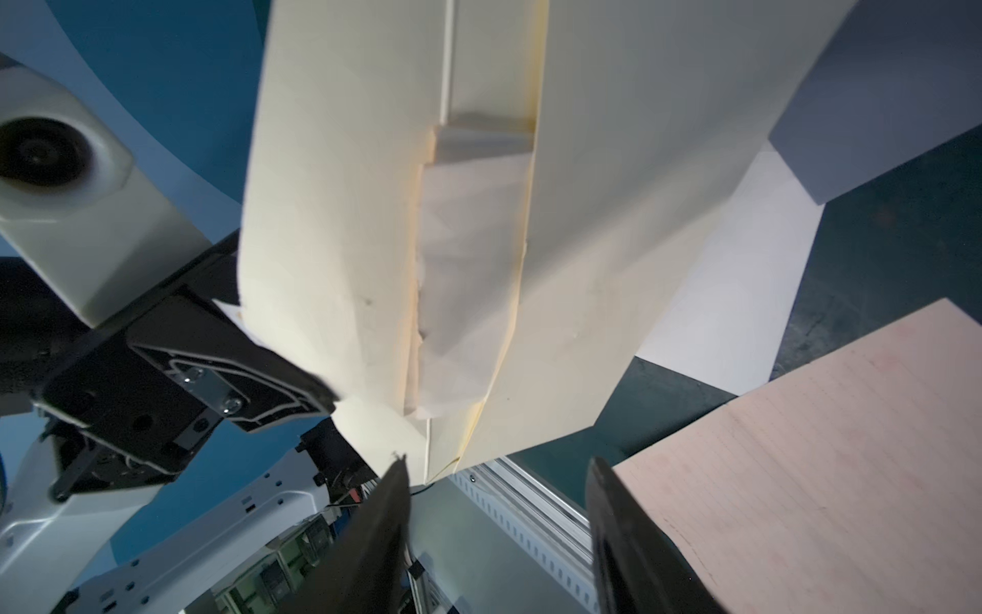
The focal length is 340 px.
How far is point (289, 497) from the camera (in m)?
0.37
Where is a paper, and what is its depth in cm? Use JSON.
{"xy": [717, 333], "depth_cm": 20.1}
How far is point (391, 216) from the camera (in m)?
0.07
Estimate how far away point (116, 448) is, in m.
0.14
